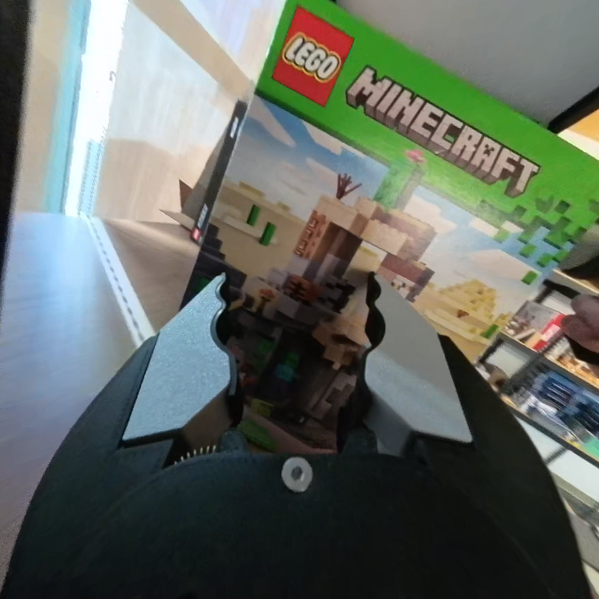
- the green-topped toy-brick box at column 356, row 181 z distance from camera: 5 inches.
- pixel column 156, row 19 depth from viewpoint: 15 inches.
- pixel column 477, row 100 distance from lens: 4 inches.
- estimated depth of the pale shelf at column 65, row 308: 9 inches.
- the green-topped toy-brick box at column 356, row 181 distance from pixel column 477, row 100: 2 inches.
